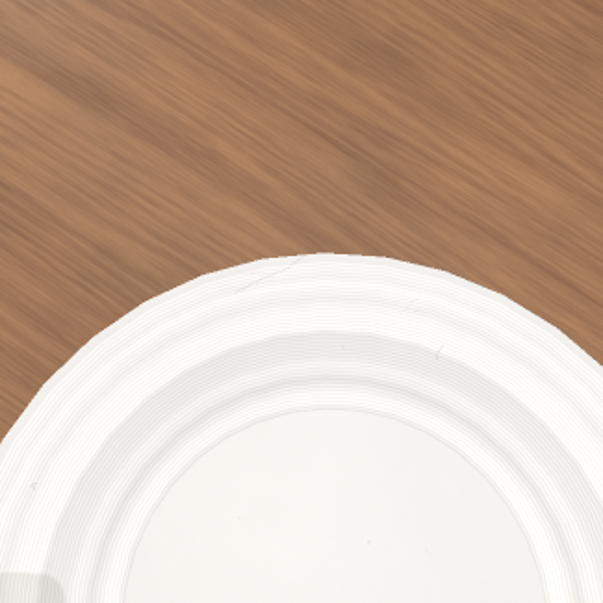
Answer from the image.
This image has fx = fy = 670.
How far away from the viewer does the plate near <331, 594> sit?

About 21.7 centimetres from the camera.

I want to know how far the spot at <464, 353> is from the camera.

The camera is 24.0 centimetres from the spot at <464, 353>.

How far is the spot at <563, 258> from me, looking through this camera?

Approximately 27.3 centimetres.

what is distance of the spot at <89, 260> to the camera

About 24.9 centimetres from the camera.

The spot at <511, 483> and the spot at <294, 30>: which of them is farther from the lens?

My answer is the spot at <294, 30>.

